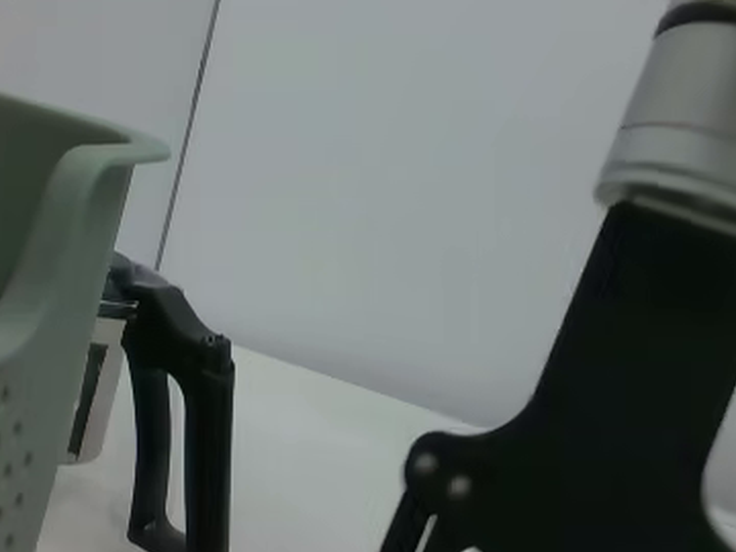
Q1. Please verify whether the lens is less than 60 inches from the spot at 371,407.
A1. Yep

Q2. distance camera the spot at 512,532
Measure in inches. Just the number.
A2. 11.2

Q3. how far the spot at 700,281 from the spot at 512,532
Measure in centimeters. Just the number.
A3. 6.9

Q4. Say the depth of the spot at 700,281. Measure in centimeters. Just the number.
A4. 27.3

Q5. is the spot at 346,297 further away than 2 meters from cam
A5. Nope

